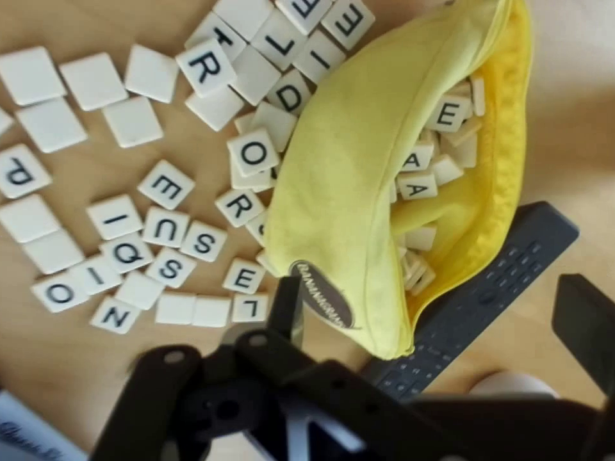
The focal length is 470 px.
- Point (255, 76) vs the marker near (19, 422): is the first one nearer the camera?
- Yes
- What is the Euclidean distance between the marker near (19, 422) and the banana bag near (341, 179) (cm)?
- 22.0 centimetres
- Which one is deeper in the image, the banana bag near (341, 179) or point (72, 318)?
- Point (72, 318)
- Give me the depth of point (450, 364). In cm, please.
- 33.4 centimetres
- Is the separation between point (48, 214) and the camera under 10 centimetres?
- No
